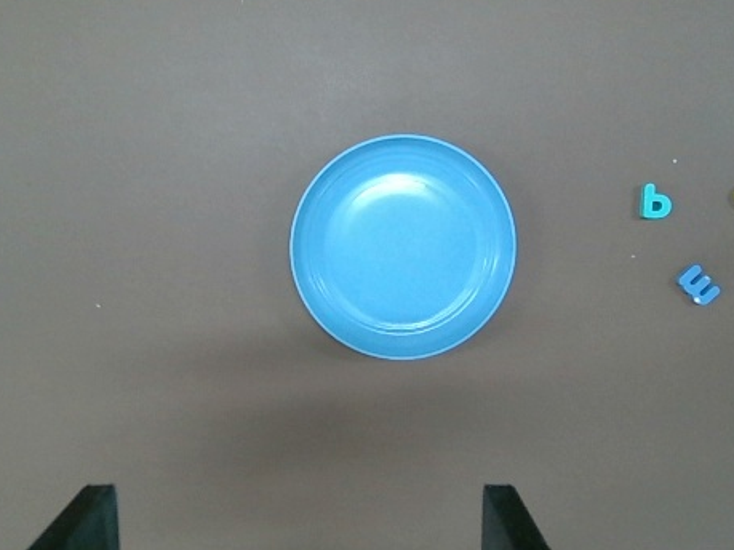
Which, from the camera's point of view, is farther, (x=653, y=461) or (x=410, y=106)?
(x=653, y=461)

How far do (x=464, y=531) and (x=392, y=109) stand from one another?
40.6 cm

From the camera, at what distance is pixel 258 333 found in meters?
0.571

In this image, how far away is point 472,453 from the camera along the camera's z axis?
597 mm

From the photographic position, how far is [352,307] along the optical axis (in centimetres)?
56.2

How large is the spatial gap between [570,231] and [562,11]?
0.634 ft

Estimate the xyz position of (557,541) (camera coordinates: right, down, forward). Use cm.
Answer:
(18.5, 26.0, 61.4)

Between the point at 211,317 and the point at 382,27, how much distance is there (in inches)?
11.85

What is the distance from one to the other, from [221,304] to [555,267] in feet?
1.013

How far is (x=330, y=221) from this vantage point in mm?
548

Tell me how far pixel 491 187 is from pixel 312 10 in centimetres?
21.9

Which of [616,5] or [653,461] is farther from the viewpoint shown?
[653,461]

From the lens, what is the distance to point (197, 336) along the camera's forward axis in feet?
1.864

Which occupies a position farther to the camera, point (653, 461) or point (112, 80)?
point (653, 461)

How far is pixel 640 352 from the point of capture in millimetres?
591

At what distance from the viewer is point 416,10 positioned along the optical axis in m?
0.538

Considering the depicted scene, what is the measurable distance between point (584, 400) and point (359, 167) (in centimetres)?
30.5

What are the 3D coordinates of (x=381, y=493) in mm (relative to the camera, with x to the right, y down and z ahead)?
(13, 209, 598)

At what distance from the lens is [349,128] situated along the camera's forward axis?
1.803ft

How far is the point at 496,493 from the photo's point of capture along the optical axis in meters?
0.150

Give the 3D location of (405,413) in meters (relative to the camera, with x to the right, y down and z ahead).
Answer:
(0.036, 0.130, 0.588)
